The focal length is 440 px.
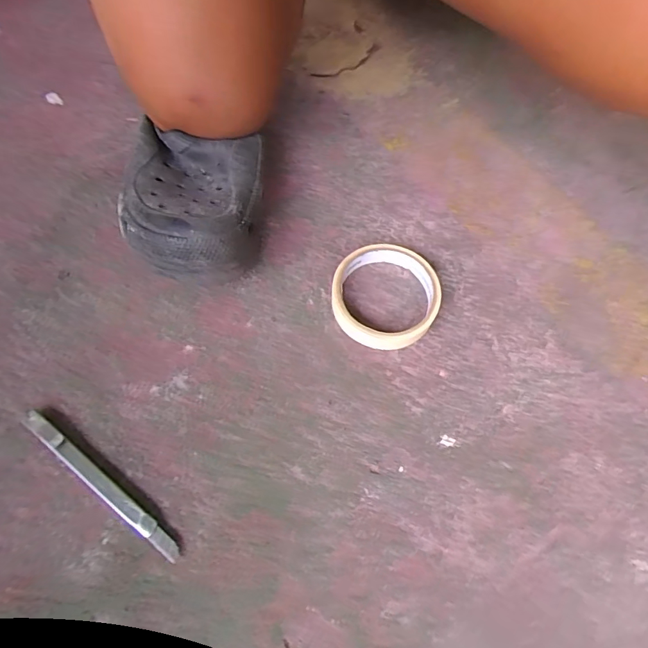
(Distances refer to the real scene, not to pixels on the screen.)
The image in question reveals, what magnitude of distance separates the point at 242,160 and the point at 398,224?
0.151m

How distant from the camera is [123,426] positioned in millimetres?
326

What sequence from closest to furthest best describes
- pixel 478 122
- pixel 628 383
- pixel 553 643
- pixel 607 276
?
pixel 553 643 < pixel 628 383 < pixel 607 276 < pixel 478 122

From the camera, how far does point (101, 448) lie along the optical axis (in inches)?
12.62

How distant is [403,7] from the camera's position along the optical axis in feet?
1.897

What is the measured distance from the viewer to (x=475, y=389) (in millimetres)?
344

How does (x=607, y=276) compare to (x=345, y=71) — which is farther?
(x=345, y=71)

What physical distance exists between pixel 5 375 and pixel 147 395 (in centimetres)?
11.5

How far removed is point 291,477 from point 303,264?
180 millimetres

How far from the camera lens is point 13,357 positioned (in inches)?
13.83

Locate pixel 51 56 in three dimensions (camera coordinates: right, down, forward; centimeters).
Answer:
(-32.3, -31.7, 52.5)

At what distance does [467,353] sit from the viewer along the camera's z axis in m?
0.358

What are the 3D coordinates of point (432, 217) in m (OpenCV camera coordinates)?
(0.103, -0.101, 0.421)

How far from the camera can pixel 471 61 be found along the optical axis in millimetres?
535

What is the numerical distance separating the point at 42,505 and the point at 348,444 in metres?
0.212

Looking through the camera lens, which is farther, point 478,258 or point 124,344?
point 478,258

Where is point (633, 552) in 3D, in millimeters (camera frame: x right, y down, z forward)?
(208, 154, 299)

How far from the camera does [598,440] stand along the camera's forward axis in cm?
33.1

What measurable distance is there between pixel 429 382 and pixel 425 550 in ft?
0.386

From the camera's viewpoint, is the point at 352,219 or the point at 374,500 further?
the point at 352,219

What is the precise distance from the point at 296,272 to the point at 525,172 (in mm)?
260

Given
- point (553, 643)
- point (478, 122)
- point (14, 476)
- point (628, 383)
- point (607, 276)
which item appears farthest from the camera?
point (478, 122)

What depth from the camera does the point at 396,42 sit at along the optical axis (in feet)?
1.806
